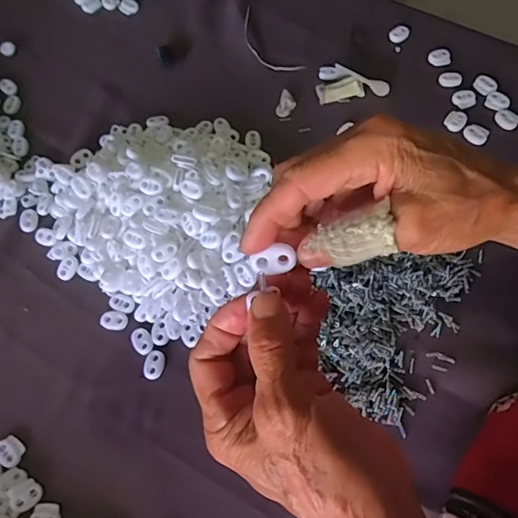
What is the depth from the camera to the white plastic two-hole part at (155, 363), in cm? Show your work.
Edges: (154, 350), (154, 380)
Real span across the line of sight ≈ 2.4 cm
Apparent span = 380 - 350 = 30 px
Focal length ≈ 490 px
Distance from the camera = focal length * real span / apparent span = 490 * 2.4 / 30 = 39.2 cm
